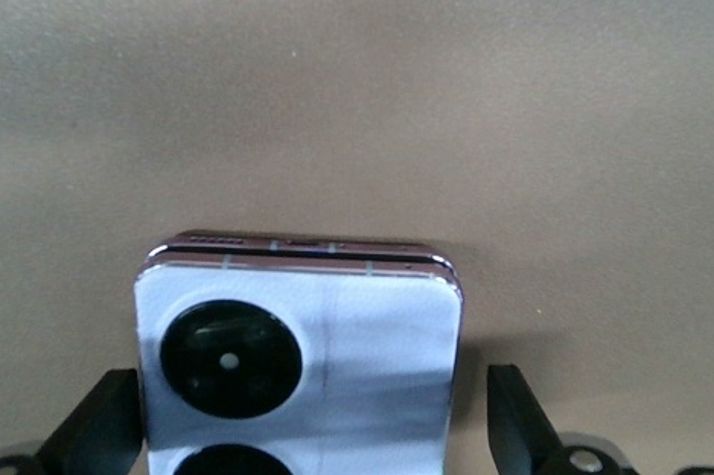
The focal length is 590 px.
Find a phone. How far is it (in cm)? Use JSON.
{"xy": [297, 357], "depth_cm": 12.7}
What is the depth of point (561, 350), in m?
0.146
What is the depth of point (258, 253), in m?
0.132
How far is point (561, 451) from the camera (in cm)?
10.9
